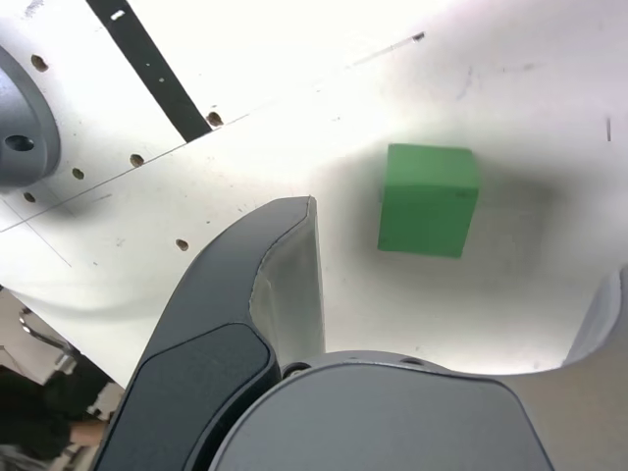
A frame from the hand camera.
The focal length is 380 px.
If someone blew on the black strip from the side facing away from the middle of the photo, which way would it drift in the image, left or right? Right.
To look directly at the black strip, should a person facing the camera head-on turn left or right? Right.
If x were measured rightward from the left edge, which of the green cube seen at x=433, y=182 and the image centre would have the higher x, the object or the centre? The object.
